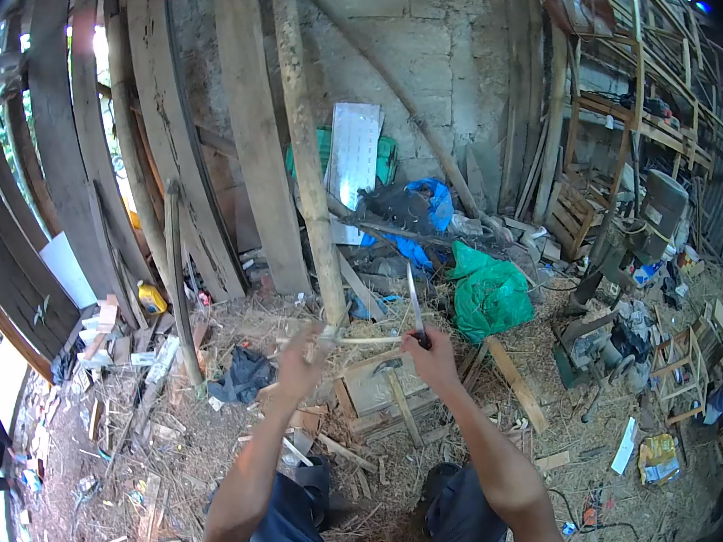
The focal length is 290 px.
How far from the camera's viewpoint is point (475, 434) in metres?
0.313

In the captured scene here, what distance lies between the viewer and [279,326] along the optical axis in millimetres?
1132

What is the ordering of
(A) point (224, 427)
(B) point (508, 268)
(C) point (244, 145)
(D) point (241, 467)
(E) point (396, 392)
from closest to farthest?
(D) point (241, 467)
(E) point (396, 392)
(A) point (224, 427)
(C) point (244, 145)
(B) point (508, 268)

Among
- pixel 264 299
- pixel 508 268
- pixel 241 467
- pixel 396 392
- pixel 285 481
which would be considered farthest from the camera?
pixel 264 299

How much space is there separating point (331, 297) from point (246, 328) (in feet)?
1.380

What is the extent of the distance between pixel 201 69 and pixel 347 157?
34.01 inches

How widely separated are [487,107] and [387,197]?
0.815 m

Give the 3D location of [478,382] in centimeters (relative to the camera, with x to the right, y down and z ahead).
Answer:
(38.5, 36.2, 83.7)

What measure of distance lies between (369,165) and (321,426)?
1085 mm

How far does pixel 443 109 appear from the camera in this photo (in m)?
1.251

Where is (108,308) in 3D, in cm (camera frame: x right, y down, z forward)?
(-123.5, 17.1, 98.8)

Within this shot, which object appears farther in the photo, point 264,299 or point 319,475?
point 264,299

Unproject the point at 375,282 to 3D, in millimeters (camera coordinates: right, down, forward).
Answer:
(55, 44, 1110)

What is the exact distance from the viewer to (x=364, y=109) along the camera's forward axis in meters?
1.190

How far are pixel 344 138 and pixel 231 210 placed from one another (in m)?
0.721

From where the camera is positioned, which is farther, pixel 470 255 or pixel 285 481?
pixel 470 255

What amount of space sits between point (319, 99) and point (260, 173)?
21.09 inches

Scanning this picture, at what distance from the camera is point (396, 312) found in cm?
101.5

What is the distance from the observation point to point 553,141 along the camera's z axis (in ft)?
3.721

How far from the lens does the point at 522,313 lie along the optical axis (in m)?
0.905

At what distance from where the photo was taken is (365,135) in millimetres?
1230

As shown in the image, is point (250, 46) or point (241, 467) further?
point (250, 46)

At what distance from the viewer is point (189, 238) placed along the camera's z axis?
1123 millimetres
